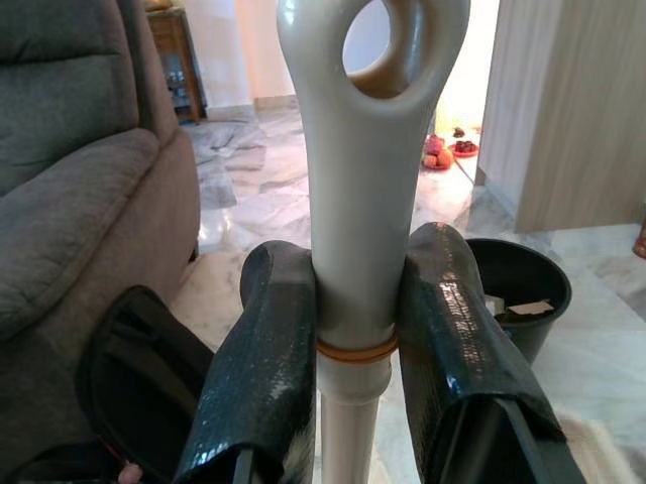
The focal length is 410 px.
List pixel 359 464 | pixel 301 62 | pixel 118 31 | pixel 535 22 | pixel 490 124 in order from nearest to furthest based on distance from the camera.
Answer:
pixel 301 62, pixel 359 464, pixel 118 31, pixel 535 22, pixel 490 124

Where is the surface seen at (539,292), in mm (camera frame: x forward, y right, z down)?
(901, 463, 114)

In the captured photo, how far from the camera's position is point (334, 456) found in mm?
128

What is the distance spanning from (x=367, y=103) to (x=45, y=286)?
705 mm

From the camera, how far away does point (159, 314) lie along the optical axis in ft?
2.72

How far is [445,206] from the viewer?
163.7cm

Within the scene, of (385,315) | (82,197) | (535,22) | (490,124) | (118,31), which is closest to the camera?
(385,315)

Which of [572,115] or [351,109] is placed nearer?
[351,109]

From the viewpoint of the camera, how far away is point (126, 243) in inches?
34.23

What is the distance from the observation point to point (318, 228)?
80 mm

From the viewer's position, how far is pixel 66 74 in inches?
35.96

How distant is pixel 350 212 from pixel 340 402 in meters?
0.06

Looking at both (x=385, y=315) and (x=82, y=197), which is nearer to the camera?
(x=385, y=315)

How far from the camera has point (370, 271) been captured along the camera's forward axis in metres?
0.08

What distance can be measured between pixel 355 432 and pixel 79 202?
86.8 centimetres

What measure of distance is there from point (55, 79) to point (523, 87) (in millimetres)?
1288

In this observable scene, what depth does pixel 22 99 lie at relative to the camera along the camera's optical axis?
91.8cm

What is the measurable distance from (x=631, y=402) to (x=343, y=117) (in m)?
1.11

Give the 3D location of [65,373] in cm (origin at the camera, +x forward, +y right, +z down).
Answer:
(63.6, -40.6, 20.6)

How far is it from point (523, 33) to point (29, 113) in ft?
4.49

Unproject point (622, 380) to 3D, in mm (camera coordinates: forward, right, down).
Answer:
(925, 660, 314)

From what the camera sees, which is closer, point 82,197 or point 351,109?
point 351,109

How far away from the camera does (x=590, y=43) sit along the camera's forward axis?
1092 mm
